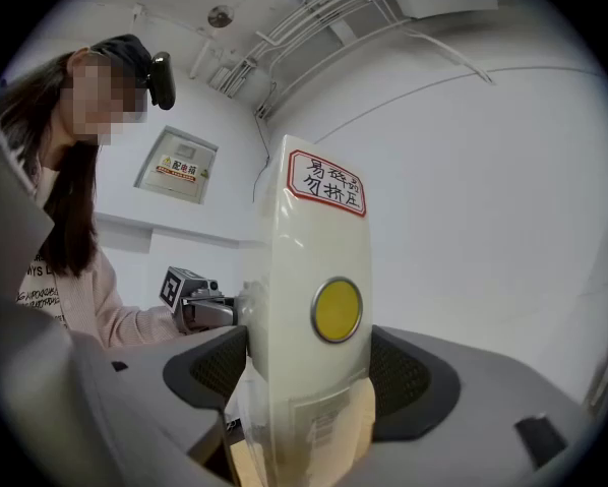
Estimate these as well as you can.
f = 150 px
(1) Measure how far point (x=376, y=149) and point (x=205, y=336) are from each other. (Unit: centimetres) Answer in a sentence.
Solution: As the crow flies, point (x=376, y=149) to point (x=205, y=336) is 87.2 cm.
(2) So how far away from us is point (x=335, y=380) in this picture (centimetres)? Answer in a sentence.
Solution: Looking through the camera, point (x=335, y=380) is about 7.4 cm away.
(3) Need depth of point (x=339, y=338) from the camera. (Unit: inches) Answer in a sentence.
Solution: Point (x=339, y=338) sits 3.1 in from the camera.
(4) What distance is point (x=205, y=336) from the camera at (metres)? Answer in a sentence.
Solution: In this image, the depth of point (x=205, y=336) is roughly 0.073 m.
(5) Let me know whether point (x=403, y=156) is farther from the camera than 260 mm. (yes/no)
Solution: Yes
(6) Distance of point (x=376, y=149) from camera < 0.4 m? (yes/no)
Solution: No
